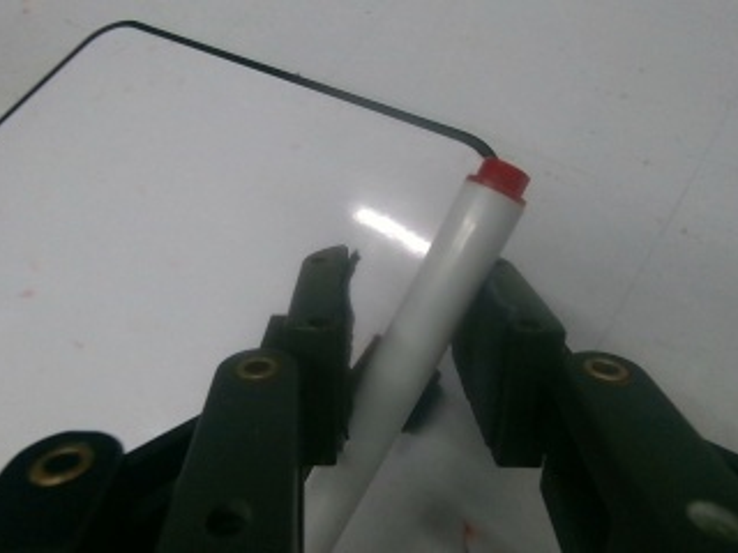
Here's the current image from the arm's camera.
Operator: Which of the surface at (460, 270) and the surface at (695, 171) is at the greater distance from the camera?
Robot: The surface at (695, 171)
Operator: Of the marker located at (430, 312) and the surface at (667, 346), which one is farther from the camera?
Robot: The surface at (667, 346)
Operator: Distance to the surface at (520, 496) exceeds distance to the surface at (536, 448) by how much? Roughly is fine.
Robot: 3 cm
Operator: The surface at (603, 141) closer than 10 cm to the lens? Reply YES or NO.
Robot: NO
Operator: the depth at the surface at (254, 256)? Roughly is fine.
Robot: 15 cm
